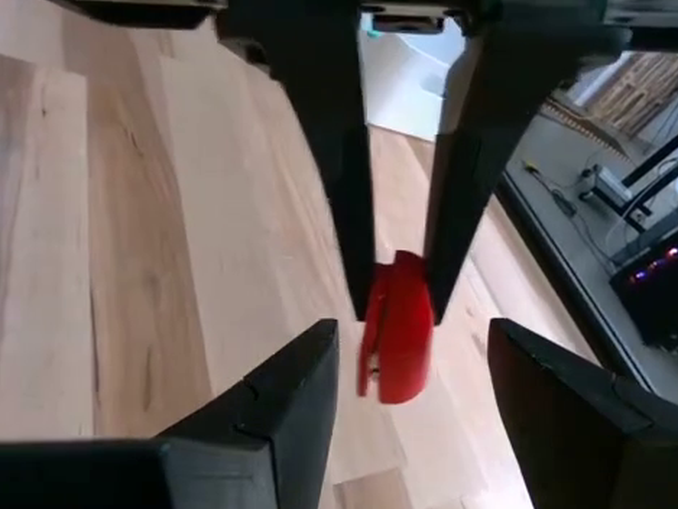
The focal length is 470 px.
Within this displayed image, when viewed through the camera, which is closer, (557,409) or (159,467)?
(159,467)

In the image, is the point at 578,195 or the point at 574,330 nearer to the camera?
the point at 574,330

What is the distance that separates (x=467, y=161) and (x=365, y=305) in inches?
1.79

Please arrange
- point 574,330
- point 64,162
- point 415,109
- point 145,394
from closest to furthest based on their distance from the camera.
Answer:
point 145,394
point 64,162
point 574,330
point 415,109

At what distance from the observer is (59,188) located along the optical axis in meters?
0.229

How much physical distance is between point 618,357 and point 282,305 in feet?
0.938

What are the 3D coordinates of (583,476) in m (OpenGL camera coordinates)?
(0.036, -0.032, -0.065)

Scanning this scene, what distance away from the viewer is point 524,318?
0.354m

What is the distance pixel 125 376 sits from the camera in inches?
7.43

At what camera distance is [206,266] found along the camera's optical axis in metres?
0.241

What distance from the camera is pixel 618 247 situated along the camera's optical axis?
2950 mm

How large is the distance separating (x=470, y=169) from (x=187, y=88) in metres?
0.271

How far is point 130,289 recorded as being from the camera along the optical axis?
214 mm

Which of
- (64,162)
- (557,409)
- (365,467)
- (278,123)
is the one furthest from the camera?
(278,123)

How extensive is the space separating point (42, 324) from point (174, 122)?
155 mm

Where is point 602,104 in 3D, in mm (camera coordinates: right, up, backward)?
(2708, 1542, -4597)

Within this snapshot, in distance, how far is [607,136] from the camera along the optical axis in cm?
424.3

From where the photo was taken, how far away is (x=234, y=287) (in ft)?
0.793

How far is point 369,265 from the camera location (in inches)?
4.72

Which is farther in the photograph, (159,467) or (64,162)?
(64,162)

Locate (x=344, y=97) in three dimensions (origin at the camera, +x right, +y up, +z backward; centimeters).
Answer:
(0.1, 3.4, -10.2)

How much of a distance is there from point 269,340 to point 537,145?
3634mm

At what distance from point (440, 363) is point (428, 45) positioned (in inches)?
13.79
